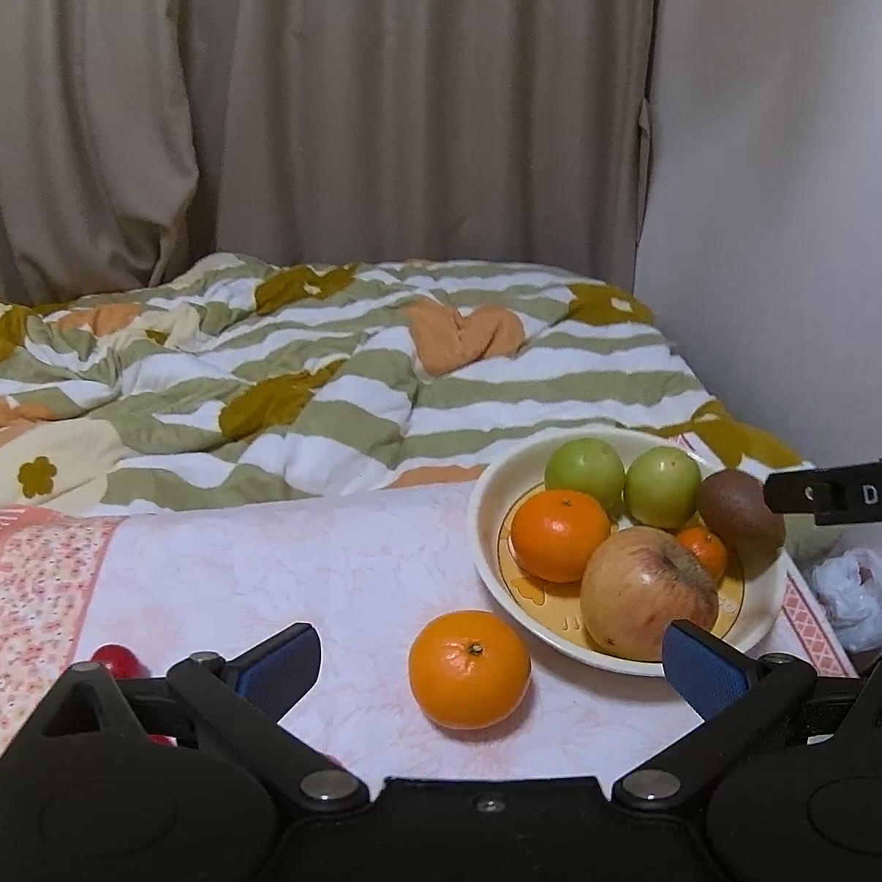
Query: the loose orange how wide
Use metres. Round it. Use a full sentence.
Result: To grasp the loose orange, the gripper must open about 0.06 m.
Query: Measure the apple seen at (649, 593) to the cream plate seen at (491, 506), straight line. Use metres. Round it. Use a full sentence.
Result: The distance separating the apple and the cream plate is roughly 0.13 m.
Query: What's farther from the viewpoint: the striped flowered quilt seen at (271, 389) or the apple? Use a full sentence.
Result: Ranking the striped flowered quilt and the apple by depth, the farther comes out as the striped flowered quilt.
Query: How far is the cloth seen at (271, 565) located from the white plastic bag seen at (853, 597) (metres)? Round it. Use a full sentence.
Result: Measured point to point, the cloth and the white plastic bag are 0.77 m apart.
